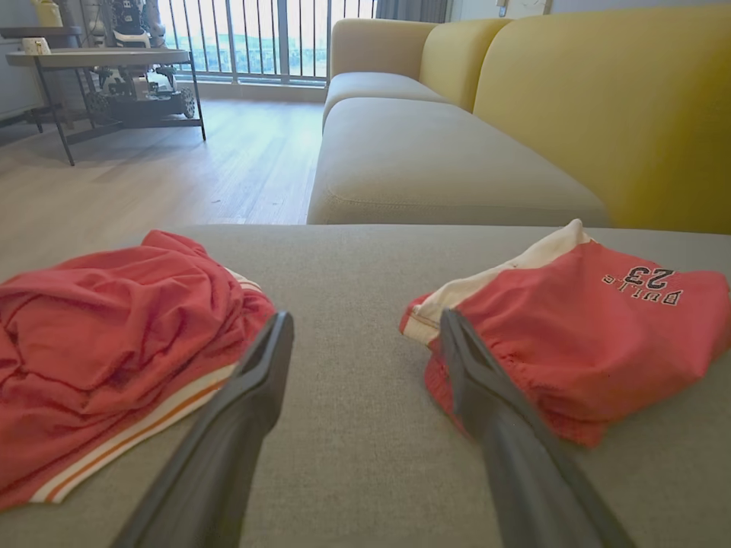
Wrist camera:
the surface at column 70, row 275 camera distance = 0.27 m
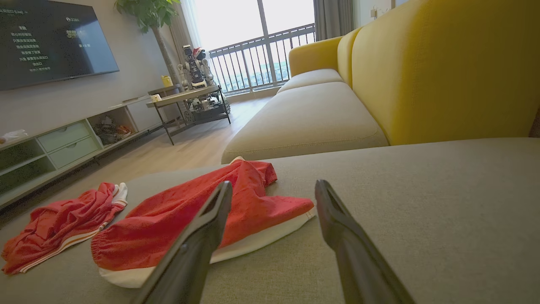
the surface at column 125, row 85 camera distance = 2.45 m
